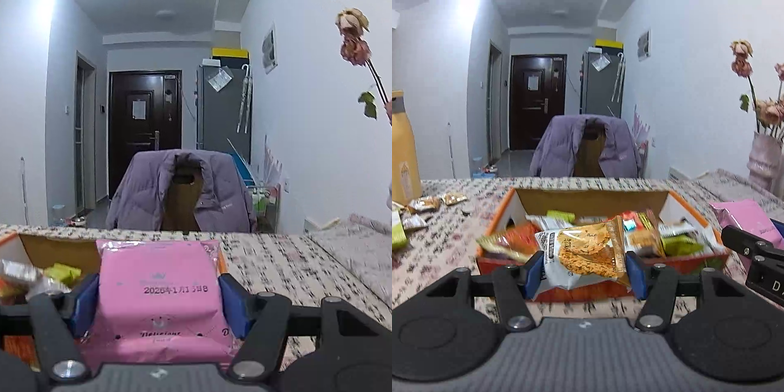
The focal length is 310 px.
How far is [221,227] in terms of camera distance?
4.002 feet

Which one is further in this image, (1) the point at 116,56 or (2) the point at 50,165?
(1) the point at 116,56

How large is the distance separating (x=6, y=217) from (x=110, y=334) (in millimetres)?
3135

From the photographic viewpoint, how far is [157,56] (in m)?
4.50

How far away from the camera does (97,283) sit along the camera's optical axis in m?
0.12

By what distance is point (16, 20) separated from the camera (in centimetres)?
232.3

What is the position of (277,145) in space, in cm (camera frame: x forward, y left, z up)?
(217.7, -60.3, 36.9)

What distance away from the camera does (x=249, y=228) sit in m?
1.27

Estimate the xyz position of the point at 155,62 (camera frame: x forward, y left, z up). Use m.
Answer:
(4.530, 0.601, 2.148)

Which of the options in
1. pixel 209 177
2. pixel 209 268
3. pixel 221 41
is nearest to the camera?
pixel 209 268

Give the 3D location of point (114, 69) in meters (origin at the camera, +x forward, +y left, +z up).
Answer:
(4.521, 1.263, 2.071)

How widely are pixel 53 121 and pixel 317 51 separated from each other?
2457 mm

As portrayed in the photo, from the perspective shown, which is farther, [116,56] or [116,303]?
[116,56]

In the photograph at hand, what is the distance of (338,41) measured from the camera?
110.4 centimetres

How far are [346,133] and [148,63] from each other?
161.02 inches

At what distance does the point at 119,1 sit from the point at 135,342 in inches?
155.89

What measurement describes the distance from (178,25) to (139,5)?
2.700ft

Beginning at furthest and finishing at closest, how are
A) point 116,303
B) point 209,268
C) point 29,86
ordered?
point 29,86 > point 209,268 > point 116,303

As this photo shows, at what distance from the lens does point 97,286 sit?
0.12 m

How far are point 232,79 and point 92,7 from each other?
2.03 meters

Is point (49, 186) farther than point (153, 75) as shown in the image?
No

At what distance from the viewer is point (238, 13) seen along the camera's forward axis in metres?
3.13

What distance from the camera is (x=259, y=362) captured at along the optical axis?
2.34 inches
